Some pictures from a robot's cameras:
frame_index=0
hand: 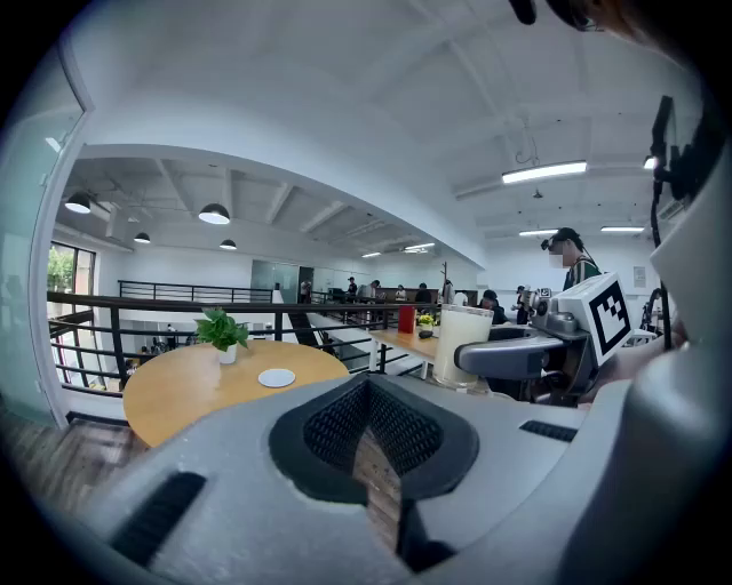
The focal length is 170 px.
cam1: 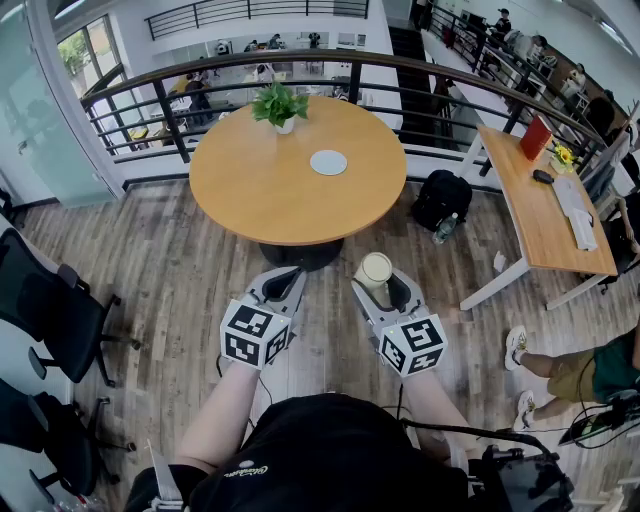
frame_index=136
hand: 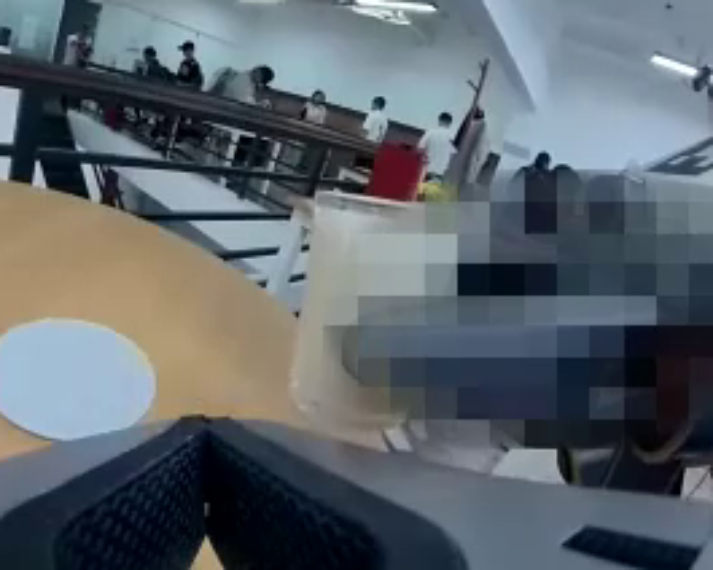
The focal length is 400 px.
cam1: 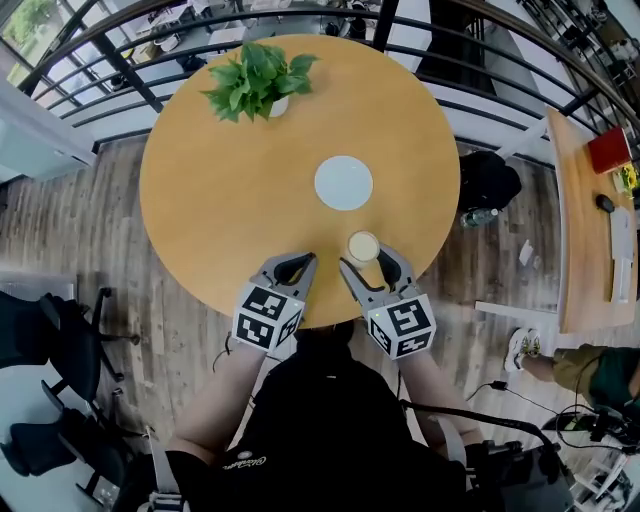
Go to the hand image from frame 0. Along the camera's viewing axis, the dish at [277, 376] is 2.1 ft out.
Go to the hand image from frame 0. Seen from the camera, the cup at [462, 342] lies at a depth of 0.5 ft.
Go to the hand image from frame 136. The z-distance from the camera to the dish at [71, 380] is 0.9 ft.
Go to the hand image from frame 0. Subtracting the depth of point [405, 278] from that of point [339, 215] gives -5.6 ft.
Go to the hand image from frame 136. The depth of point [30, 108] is 2.2 ft.
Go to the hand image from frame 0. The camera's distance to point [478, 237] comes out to 15.1 ft.
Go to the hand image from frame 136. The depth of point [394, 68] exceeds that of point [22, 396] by 18.3 ft.
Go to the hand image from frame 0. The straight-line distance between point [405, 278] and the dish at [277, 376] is 21.6 ft.
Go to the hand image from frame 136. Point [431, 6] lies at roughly 15.6 ft from the camera.
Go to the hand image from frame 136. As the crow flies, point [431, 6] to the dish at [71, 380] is 19.4 ft.
